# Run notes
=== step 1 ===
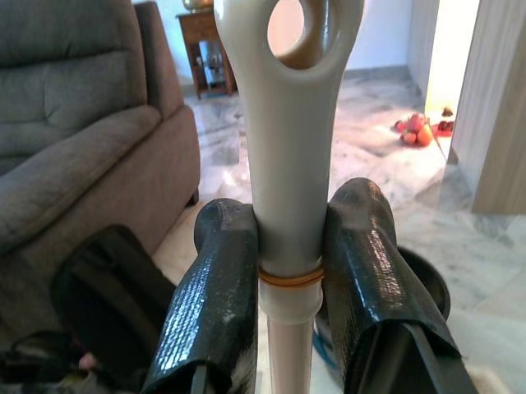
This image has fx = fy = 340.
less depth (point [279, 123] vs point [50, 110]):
point [279, 123]
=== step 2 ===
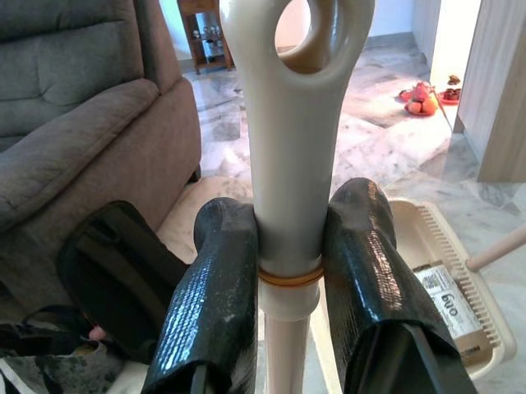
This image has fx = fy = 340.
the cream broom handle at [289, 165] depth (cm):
7.7
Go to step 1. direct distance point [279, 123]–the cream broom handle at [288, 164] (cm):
1.0
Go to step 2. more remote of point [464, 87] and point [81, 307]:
point [464, 87]
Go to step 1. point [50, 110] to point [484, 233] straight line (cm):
153.4
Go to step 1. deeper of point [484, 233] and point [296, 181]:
point [484, 233]
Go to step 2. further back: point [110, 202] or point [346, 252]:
point [110, 202]
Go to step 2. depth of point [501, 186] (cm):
120.0
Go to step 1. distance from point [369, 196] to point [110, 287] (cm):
86.6
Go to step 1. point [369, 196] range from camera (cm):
10.0
